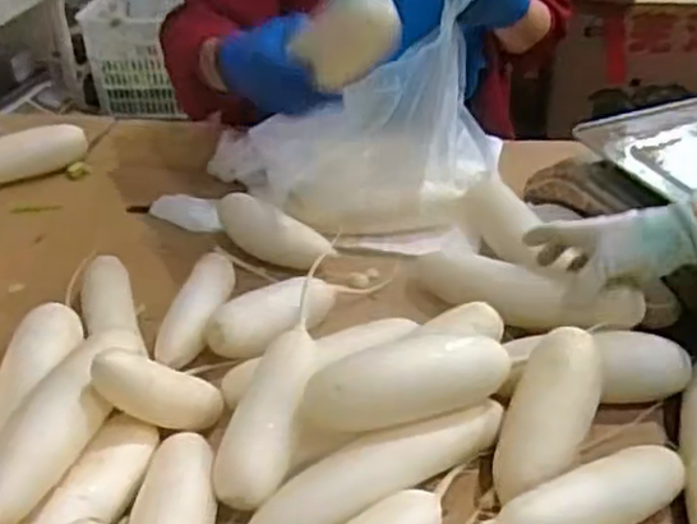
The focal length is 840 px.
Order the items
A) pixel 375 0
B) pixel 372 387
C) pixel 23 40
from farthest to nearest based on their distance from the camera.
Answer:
pixel 23 40 > pixel 375 0 > pixel 372 387

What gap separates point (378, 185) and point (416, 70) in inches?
5.50

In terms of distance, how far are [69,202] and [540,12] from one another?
0.699 m

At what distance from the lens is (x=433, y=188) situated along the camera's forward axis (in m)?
1.013

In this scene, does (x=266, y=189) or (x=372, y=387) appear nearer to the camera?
(x=372, y=387)

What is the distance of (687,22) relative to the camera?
1741 mm

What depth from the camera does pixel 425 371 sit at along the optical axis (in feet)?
2.255

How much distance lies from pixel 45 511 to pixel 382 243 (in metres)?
0.530

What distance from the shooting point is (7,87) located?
8.743 feet

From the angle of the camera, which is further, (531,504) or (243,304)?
(243,304)

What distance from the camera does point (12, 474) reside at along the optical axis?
1.995 feet

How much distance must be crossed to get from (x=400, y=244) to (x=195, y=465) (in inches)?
17.64

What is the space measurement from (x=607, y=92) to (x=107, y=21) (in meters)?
1.539

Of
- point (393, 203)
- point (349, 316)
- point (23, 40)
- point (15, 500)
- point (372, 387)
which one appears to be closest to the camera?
point (15, 500)

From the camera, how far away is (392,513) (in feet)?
2.141

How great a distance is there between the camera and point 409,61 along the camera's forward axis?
0.959m

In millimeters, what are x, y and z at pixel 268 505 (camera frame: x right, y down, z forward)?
(-64, 194, 663)

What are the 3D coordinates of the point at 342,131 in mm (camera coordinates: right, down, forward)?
(-7, -153, 985)

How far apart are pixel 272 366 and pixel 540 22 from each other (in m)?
0.711

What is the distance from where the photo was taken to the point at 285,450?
0.691m

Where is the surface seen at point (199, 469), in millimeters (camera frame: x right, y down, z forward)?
(-122, 170, 681)

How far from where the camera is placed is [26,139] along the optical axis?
118.4cm

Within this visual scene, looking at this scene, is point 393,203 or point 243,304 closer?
point 243,304
